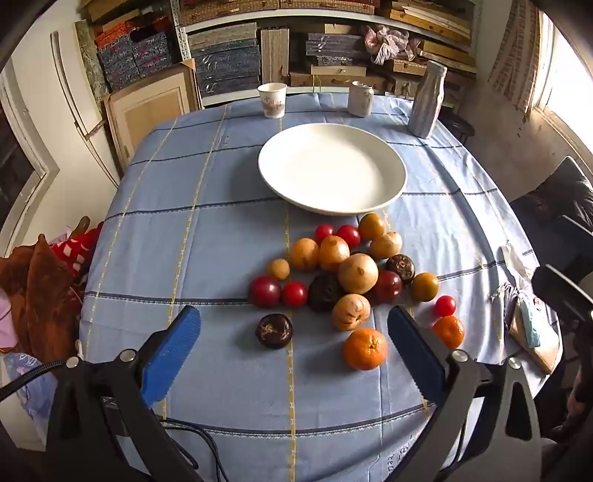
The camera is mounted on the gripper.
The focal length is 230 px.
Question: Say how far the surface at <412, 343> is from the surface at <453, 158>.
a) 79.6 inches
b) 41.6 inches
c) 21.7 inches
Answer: c) 21.7 inches

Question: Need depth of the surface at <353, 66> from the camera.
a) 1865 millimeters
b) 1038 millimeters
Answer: b) 1038 millimeters

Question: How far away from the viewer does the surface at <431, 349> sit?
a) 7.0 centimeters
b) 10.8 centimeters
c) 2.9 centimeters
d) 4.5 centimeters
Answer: a) 7.0 centimeters

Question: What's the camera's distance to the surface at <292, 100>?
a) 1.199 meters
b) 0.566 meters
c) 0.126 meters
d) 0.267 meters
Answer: b) 0.566 meters

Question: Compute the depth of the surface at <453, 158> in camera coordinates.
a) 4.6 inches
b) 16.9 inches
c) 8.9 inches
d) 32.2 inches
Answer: b) 16.9 inches

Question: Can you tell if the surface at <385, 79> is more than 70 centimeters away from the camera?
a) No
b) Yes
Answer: b) Yes

